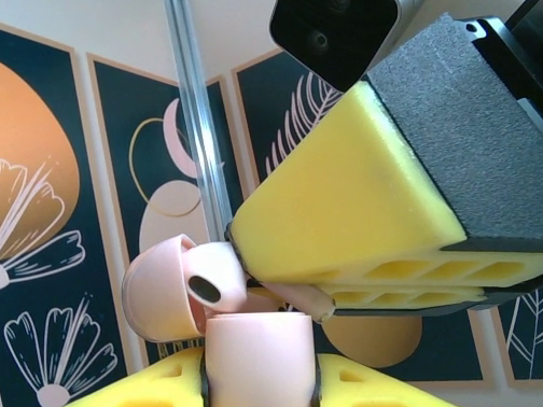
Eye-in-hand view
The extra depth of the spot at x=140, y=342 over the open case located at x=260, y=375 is 56.0 cm.
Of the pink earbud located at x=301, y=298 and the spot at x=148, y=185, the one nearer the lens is the pink earbud located at x=301, y=298.
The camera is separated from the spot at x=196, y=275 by 8.3 cm.
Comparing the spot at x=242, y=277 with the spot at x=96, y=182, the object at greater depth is the spot at x=96, y=182.
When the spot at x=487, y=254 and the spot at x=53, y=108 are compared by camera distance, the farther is the spot at x=53, y=108.
